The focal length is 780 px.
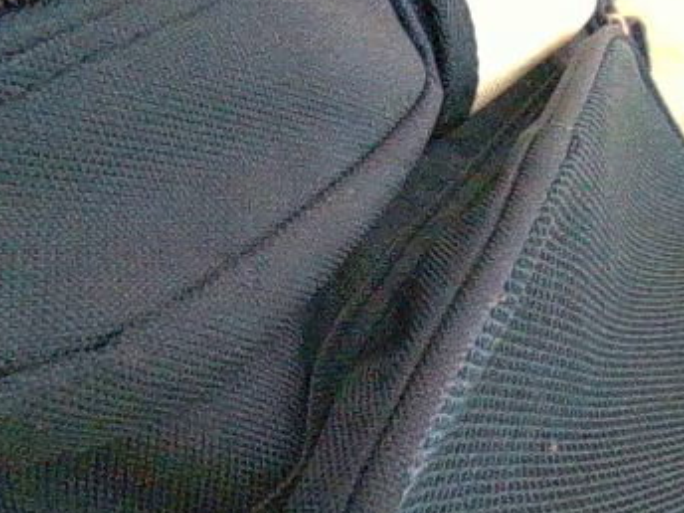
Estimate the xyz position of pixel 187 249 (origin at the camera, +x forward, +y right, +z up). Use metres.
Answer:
(0.093, -0.018, 0.001)

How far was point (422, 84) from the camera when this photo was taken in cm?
14.0

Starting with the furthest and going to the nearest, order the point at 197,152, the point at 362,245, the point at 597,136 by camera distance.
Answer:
the point at 597,136, the point at 362,245, the point at 197,152

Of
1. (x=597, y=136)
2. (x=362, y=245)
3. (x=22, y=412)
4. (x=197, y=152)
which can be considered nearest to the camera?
(x=22, y=412)

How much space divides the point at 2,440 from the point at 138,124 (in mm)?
38

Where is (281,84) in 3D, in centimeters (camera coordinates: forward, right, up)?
(10.9, -0.8, 2.3)

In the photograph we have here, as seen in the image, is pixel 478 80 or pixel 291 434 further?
pixel 478 80

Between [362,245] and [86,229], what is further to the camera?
[362,245]

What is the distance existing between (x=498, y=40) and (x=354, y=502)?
0.406 ft

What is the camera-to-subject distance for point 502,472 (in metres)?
0.107

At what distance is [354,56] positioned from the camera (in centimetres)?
12.4

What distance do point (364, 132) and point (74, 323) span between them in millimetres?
59

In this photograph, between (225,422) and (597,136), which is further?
(597,136)

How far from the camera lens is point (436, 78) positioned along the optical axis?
5.85 inches

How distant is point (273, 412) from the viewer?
0.097m

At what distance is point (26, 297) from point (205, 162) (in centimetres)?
3.0

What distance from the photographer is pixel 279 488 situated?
95mm

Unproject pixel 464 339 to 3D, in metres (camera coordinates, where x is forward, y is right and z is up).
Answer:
(0.100, 0.016, -0.011)

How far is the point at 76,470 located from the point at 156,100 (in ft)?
0.141

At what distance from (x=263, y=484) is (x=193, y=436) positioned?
0.011 m

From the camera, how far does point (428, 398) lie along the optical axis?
9.2cm

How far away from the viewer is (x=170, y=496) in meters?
0.087

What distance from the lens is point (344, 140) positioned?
0.119m
